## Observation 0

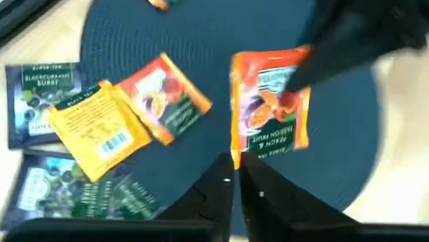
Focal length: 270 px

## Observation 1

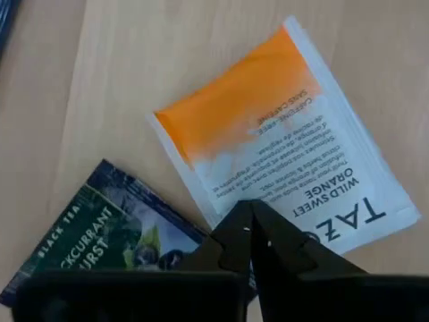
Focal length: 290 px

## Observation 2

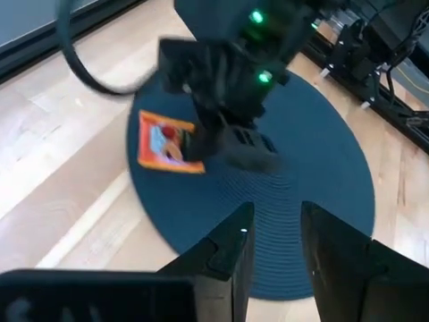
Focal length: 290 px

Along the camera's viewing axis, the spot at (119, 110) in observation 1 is 105mm out.
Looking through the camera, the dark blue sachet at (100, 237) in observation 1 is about 103mm away.
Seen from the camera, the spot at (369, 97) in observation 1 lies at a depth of 106mm.
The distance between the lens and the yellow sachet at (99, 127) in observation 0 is 241mm.
